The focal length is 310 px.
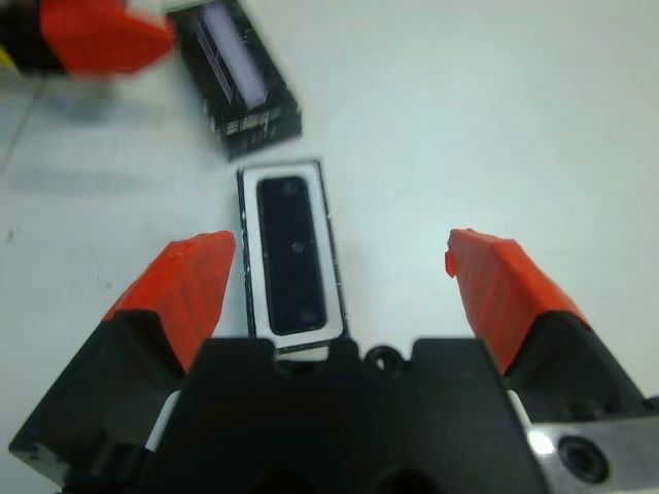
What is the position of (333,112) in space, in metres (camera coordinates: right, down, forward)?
(-0.005, -0.121, 0.242)

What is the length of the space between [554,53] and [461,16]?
9.8 centimetres

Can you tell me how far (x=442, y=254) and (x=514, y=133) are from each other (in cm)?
13.4

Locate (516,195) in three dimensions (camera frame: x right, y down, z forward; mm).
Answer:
(136, -55, 236)

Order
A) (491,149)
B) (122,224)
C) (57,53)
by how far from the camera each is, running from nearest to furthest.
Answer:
(57,53) → (122,224) → (491,149)

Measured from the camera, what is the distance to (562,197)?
236 millimetres

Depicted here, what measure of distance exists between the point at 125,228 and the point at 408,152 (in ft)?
0.67

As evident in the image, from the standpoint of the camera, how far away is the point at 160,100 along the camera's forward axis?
22.1 centimetres

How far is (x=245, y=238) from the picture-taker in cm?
17.8

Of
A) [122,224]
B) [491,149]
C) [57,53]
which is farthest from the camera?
[491,149]

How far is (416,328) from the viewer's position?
0.629ft

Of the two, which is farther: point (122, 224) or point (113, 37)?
point (122, 224)

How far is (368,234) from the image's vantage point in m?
0.21

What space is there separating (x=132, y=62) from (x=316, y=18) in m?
0.18

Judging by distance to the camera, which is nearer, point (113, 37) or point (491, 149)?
point (113, 37)

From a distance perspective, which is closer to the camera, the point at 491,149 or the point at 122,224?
the point at 122,224

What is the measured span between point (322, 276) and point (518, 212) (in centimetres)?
16.1

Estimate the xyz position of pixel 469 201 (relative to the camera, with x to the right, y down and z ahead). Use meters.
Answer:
(0.098, -0.050, 0.233)

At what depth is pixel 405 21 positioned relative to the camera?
0.29 meters

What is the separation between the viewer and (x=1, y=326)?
162 mm

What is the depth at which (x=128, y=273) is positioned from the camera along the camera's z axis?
0.595ft

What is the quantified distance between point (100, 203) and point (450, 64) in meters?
0.30

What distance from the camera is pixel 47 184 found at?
18.9 cm
